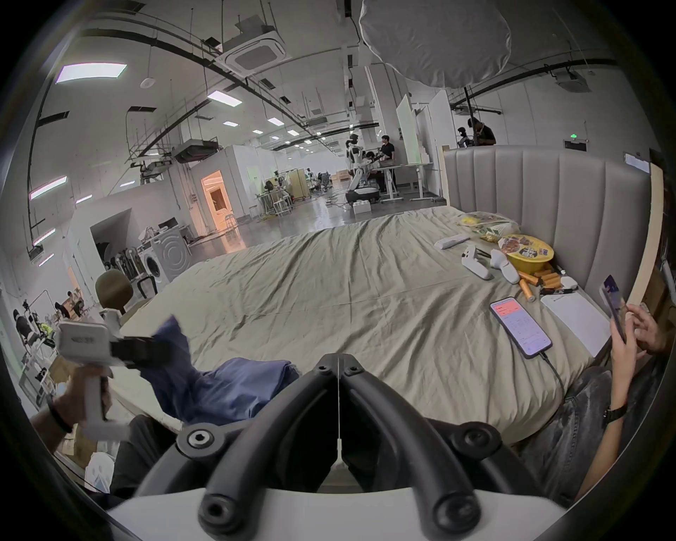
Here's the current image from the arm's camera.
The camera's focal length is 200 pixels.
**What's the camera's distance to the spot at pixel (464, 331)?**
approximately 0.33 m

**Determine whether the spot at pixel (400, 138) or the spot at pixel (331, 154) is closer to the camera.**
the spot at pixel (400, 138)

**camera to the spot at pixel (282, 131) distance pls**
approximately 6.27 m

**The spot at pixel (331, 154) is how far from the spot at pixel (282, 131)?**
approximately 2.20 m

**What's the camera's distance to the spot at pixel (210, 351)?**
approximately 0.43 m

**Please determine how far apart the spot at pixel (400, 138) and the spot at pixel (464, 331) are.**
approximately 5.92 m

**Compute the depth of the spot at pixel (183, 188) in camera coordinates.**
approximately 5.60 m

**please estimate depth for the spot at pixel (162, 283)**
approximately 2.10 m

